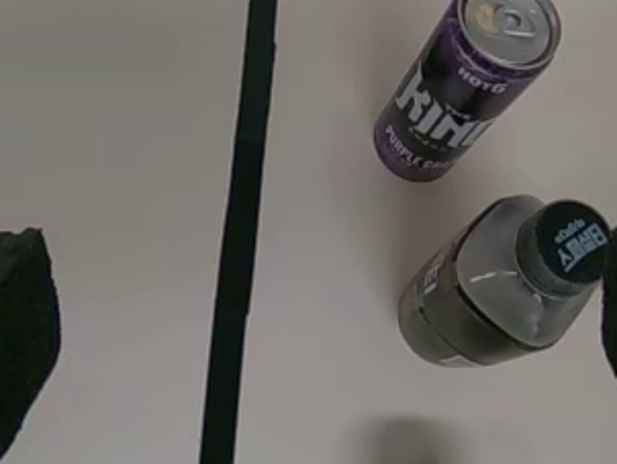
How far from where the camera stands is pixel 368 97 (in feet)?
1.724

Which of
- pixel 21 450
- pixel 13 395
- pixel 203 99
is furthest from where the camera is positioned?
pixel 203 99

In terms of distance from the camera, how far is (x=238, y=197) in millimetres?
488

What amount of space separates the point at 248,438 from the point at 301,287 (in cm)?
9.0

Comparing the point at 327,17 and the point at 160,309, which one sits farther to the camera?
the point at 327,17

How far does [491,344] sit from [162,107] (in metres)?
0.245

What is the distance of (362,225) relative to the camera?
1.632 ft

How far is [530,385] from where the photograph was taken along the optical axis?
1.601ft

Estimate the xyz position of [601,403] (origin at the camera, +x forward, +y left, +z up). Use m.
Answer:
(0.493, -0.184, -0.108)

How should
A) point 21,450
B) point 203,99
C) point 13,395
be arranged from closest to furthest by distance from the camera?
point 13,395 < point 21,450 < point 203,99

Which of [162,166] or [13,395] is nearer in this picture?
[13,395]

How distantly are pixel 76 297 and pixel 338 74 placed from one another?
0.700 feet

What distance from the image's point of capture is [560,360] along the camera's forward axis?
19.53 inches

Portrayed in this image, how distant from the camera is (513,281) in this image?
1.169 feet

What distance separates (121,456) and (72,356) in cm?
5.9

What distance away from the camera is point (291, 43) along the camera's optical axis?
1.725ft

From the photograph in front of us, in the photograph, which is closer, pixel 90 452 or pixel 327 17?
pixel 90 452

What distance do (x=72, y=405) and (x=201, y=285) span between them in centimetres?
9.2

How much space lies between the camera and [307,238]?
48.9cm

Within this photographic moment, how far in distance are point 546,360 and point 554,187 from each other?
0.119 metres

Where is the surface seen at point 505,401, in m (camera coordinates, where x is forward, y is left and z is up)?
(0.482, -0.120, -0.103)

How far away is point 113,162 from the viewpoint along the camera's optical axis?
0.481 meters

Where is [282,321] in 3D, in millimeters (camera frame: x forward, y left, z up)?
(471, 14, -52)
